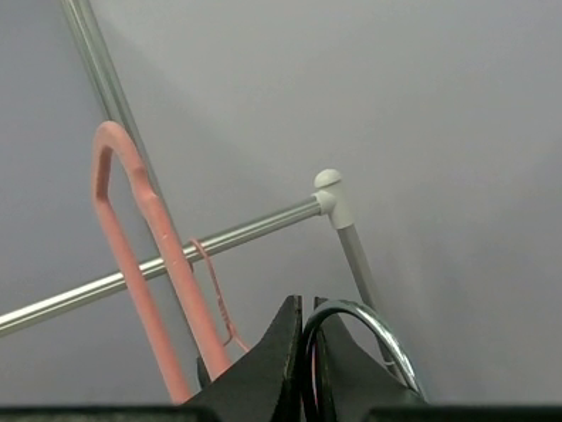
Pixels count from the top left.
### Camera-to-surface at (x=109, y=19) range?
A) 16.4 inches
B) 35.9 inches
B) 35.9 inches

### How much further away from here is the surface at (x=478, y=13) than the surface at (x=290, y=318)?
A) 11.2 inches
B) 17.3 inches
B) 17.3 inches

### I'd like to know the distance between the surface at (x=478, y=13) and the surface at (x=109, y=19).
A) 15.9 inches
B) 50.6 inches
C) 34.4 inches
D) 23.4 inches
D) 23.4 inches

